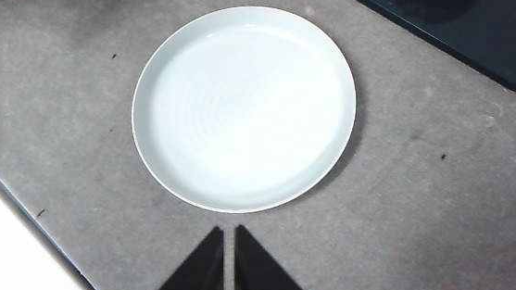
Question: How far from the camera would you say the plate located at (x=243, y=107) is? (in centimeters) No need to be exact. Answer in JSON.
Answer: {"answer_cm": 36}

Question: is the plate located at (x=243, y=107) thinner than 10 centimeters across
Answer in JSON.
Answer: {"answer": false}

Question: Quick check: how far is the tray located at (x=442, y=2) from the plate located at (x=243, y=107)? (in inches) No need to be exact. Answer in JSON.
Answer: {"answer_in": 8}

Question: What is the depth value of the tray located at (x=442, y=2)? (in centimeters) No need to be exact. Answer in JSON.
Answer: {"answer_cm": 36}

